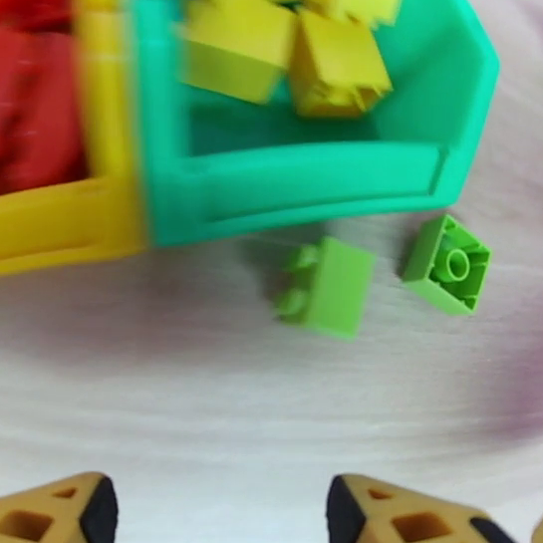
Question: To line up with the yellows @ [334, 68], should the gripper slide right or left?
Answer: right

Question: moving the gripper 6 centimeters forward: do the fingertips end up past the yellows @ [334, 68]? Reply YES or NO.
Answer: NO

